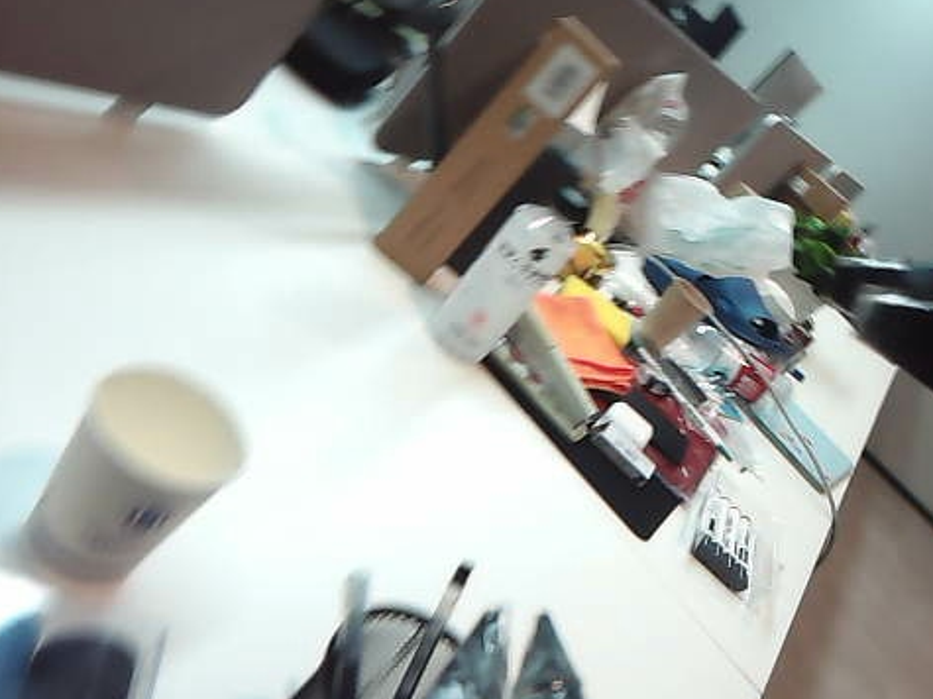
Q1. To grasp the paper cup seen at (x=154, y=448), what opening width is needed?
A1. Around 6.4 cm across.

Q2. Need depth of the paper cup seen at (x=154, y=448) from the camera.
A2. Roughly 40.1 cm from the viewpoint.

